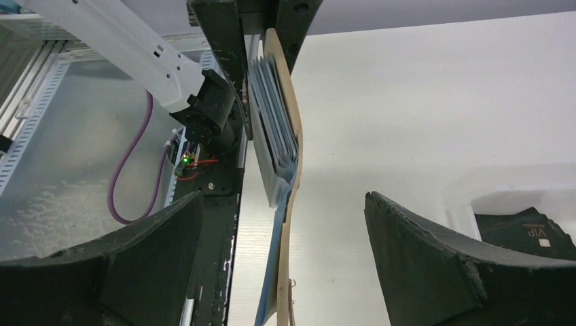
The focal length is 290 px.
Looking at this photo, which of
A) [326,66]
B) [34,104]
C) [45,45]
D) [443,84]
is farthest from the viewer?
[45,45]

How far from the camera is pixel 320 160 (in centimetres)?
49.1

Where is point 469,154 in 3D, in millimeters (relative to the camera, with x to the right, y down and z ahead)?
(288, -15, 459)

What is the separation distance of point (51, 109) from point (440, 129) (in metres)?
0.791

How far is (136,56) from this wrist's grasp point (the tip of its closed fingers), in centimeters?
29.2

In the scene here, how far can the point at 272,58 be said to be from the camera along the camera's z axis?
0.150m

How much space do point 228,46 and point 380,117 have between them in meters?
0.404

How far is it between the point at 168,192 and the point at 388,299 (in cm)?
45.6

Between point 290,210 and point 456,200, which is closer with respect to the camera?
point 290,210

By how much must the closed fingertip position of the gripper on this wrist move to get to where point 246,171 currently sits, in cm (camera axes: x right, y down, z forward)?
(-6.6, -0.4, 35.1)

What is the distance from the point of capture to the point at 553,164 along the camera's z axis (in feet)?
1.425

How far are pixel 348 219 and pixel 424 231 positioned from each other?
1.170ft

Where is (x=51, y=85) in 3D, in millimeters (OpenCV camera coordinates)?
(-547, -182, 677)

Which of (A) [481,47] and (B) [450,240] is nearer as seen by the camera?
(B) [450,240]

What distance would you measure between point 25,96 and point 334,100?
0.704m

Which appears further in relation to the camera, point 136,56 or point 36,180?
point 36,180

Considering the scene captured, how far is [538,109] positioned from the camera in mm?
479

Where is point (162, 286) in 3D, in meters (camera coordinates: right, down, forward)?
(-0.041, 0.040, 0.096)

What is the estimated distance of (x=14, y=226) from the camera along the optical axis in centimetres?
50.9

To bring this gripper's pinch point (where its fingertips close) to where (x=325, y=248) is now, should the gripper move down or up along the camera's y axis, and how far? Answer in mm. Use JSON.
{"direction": "down", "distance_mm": 105}

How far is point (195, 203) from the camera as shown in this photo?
13.0cm

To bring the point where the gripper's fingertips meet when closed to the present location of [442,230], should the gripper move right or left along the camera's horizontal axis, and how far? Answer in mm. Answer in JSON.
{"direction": "right", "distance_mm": 51}

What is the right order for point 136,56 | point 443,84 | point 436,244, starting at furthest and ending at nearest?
point 443,84 → point 136,56 → point 436,244

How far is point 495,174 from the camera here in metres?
0.439

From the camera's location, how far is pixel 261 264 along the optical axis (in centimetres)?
42.5

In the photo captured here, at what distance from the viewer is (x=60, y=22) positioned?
0.300 m

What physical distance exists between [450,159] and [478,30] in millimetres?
307
